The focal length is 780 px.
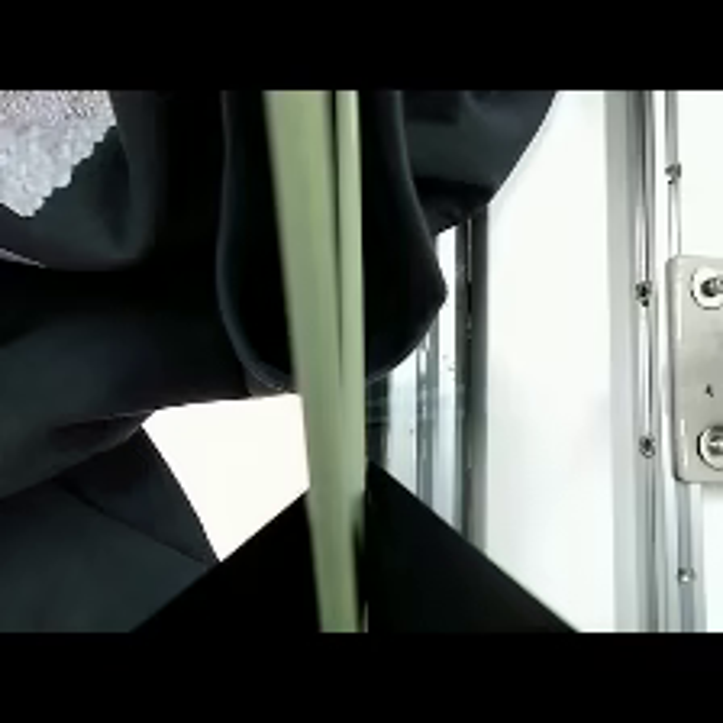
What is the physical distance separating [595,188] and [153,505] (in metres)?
0.240

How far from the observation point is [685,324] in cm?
34.4

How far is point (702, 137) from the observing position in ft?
1.222

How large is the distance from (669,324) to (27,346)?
0.268 meters

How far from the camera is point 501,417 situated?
33.1 centimetres

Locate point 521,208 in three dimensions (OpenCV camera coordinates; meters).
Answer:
(0.082, -0.074, 0.345)

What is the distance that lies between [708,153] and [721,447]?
0.143m

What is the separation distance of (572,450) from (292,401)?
0.417ft

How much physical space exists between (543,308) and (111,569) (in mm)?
209

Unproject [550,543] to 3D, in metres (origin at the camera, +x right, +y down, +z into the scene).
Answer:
(0.091, 0.072, 0.330)

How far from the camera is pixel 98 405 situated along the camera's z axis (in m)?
0.259

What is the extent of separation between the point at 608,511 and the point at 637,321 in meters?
0.088

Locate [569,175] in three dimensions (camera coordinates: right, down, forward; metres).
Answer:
(0.106, -0.090, 0.354)

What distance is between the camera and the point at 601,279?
35.2cm

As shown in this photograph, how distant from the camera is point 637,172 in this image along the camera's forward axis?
36.3 centimetres

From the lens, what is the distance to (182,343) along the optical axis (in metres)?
0.269

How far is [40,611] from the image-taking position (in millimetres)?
271

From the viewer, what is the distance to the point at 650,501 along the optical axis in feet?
1.126
